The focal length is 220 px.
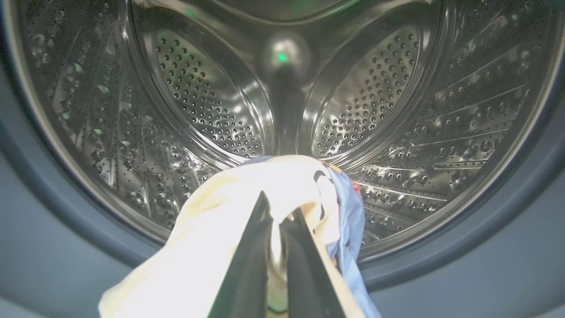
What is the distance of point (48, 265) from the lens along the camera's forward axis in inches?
4.61

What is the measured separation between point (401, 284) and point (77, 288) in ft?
0.709

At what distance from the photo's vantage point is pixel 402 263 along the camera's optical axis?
163 millimetres

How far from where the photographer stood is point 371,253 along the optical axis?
186 mm

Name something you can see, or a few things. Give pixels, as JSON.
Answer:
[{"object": "cream-and-blue garment", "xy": [229, 208]}]

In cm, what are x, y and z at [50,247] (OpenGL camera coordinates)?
(-13.9, -5.6, -12.2)

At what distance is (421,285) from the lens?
147mm

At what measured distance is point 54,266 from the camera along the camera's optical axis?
120mm

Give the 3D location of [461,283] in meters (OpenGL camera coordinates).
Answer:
(0.111, -0.080, -0.129)

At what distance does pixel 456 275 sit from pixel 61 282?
241 millimetres

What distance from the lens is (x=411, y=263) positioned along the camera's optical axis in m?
0.158

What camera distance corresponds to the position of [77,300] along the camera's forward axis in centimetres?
12.2

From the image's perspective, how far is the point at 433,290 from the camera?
140mm
